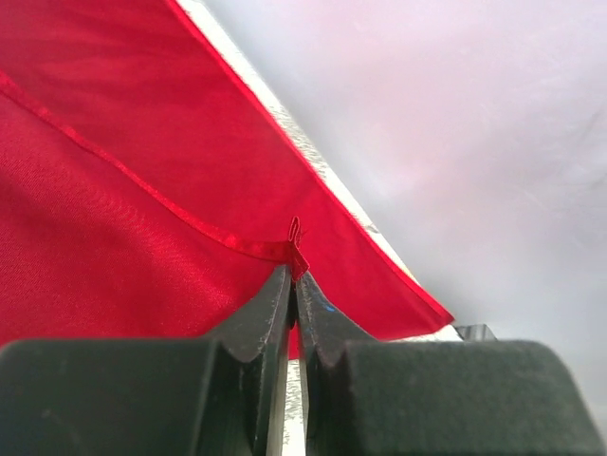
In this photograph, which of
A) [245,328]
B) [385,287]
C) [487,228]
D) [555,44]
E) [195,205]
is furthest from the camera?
[487,228]

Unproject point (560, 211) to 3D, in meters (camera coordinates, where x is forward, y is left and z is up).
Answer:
(0.349, -0.251, 0.019)

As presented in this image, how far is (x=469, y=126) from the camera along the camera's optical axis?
0.337 m

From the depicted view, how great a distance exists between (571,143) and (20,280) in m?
0.403

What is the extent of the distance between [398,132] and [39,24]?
0.298 metres

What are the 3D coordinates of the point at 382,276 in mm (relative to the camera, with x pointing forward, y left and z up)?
(368, -86, -45)

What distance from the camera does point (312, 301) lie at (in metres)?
0.105

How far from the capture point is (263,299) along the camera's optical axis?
0.106 meters

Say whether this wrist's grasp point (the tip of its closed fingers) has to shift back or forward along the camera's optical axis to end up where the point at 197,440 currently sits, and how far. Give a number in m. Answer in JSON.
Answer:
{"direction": "back", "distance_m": 0.114}

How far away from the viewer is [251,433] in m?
0.068

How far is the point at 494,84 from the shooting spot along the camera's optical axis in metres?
0.309

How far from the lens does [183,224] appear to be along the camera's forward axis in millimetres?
248

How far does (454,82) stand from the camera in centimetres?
32.1

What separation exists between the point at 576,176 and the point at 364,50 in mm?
219

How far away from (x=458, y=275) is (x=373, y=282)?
149mm

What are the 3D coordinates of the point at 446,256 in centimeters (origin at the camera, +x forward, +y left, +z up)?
(43.2, -17.5, -3.0)

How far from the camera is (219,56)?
32.1cm

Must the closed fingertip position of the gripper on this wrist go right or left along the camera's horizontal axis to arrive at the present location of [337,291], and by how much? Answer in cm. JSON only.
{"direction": "right", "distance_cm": 3.7}

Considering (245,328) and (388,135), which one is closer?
(245,328)

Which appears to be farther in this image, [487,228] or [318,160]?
[487,228]

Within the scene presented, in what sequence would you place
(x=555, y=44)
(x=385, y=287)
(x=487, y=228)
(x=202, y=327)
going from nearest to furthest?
(x=202, y=327), (x=555, y=44), (x=385, y=287), (x=487, y=228)

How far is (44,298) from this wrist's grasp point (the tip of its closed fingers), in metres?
0.127

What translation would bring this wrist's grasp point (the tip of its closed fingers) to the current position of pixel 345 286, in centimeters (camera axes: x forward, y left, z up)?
(17.9, -4.5, -3.0)

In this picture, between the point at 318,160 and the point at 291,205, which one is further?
the point at 318,160

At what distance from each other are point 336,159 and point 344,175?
0.020 metres

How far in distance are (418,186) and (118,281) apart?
0.307 meters

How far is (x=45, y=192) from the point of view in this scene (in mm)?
195
